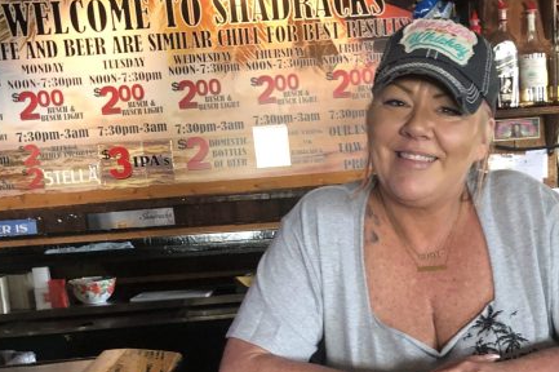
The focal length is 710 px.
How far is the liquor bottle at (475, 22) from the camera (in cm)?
296.7
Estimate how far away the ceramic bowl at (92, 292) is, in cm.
324.0
